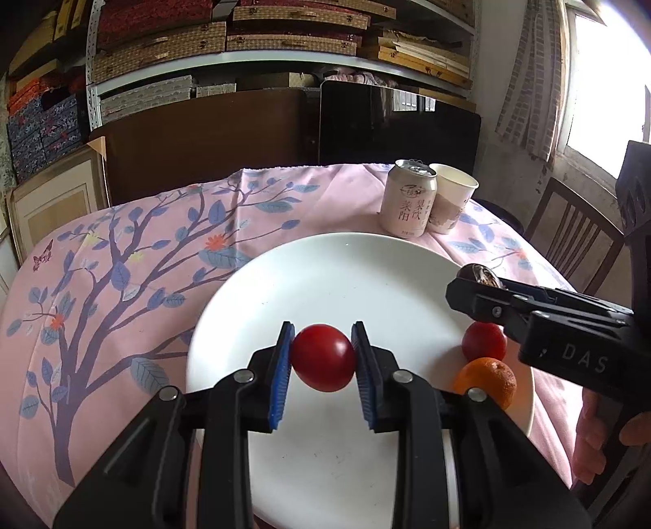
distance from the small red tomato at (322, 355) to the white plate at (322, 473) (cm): 8.7
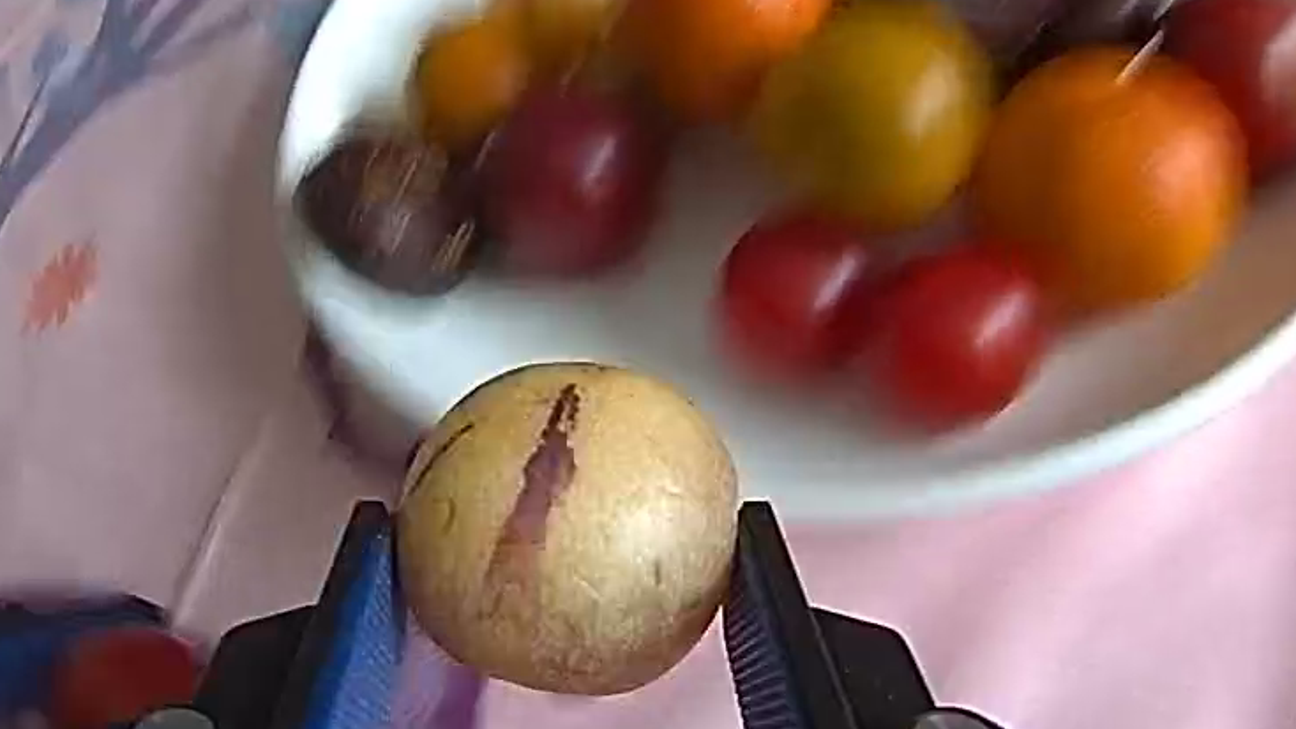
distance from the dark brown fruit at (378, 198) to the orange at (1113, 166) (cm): 13.4
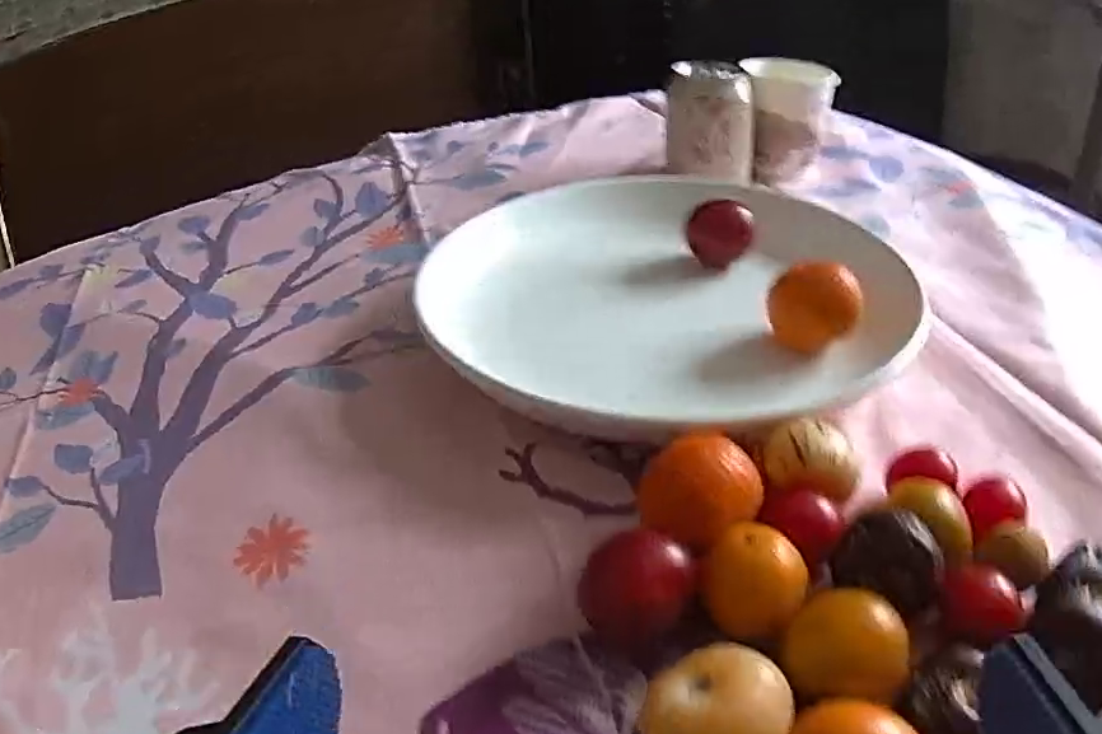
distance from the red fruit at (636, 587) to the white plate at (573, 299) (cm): 22.4
